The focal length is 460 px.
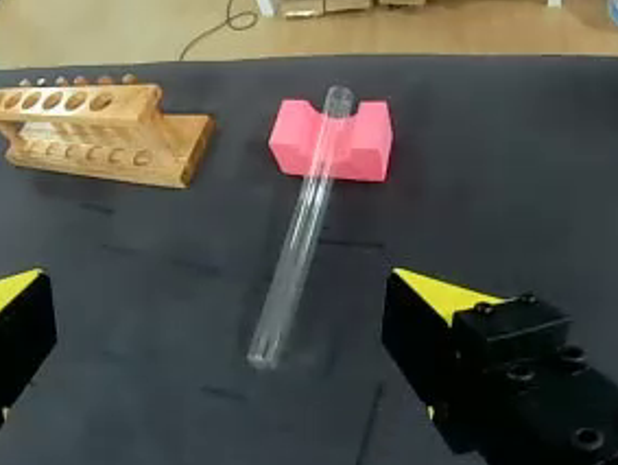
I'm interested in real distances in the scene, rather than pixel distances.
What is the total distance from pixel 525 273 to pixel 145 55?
6.225ft

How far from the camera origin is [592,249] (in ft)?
0.860

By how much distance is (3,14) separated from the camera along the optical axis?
2.534 metres

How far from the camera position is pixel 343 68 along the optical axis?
0.389 metres

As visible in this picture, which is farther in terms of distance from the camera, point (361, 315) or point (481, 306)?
point (361, 315)

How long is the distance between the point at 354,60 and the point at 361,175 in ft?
0.425

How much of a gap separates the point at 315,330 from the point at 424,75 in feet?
0.734

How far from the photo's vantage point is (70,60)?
6.340 feet

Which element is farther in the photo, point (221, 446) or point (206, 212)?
point (206, 212)

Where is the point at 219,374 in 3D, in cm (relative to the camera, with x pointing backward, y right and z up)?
(-28.4, -5.3, -9.3)

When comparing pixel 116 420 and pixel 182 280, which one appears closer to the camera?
pixel 116 420

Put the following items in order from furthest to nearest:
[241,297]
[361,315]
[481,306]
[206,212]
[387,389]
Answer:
[206,212], [241,297], [361,315], [387,389], [481,306]

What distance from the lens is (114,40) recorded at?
191.4cm

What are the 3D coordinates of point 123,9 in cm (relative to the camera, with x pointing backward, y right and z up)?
(-204.0, -95.1, 113.0)

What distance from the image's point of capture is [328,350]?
0.912 feet

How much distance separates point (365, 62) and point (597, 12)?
146.0cm

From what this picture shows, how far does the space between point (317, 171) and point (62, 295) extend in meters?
0.225

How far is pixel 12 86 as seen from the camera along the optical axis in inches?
20.09

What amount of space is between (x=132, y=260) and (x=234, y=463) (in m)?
0.175

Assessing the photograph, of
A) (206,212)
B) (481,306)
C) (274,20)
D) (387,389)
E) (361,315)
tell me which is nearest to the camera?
(481,306)

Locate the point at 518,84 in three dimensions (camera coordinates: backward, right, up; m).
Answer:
(-0.336, 0.175, 0.109)

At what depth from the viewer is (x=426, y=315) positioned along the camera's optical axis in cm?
9.8

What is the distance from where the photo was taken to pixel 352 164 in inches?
12.46
